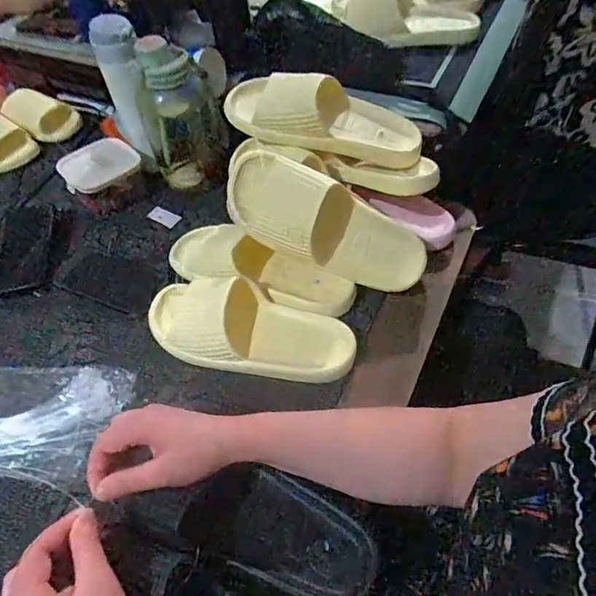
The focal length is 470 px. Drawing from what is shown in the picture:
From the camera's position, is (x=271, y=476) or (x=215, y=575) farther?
(x=271, y=476)

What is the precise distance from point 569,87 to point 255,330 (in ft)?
2.001

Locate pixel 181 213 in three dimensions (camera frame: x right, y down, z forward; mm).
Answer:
(-184, -134, 732)

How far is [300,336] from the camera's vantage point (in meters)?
0.542

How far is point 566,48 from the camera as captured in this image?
0.687 m

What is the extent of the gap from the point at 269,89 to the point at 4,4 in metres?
0.826

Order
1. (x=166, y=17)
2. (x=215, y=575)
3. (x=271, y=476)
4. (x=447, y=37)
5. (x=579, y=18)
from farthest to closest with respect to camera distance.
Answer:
(x=166, y=17), (x=447, y=37), (x=579, y=18), (x=271, y=476), (x=215, y=575)

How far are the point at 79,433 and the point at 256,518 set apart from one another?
220 mm

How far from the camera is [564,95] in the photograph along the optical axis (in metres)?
0.724

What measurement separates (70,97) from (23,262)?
0.504m

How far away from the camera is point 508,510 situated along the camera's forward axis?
29.0cm

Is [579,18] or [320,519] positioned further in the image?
[579,18]

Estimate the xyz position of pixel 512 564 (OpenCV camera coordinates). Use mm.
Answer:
(127, 157, 275)

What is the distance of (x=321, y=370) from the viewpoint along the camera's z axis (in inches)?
20.27

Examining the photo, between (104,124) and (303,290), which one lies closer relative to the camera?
(303,290)

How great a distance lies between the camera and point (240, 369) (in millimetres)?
526

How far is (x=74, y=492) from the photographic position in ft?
1.520

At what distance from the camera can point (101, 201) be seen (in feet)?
2.373

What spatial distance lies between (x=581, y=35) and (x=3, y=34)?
107.2 cm

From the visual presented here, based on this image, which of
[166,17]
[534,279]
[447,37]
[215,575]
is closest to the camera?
[215,575]

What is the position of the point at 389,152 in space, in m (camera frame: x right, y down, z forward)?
(0.117, -0.186, 0.595)

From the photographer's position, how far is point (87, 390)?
0.521 meters

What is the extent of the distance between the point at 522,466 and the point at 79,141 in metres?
0.862
